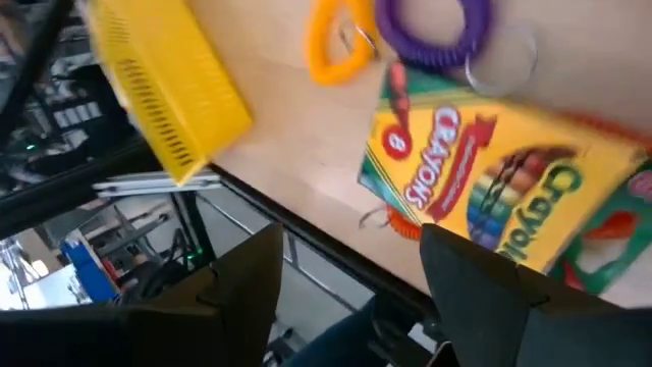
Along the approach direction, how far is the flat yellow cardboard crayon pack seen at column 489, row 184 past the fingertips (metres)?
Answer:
0.03 metres more.
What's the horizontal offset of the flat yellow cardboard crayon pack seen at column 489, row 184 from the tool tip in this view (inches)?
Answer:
My estimate is 2 inches to the right.
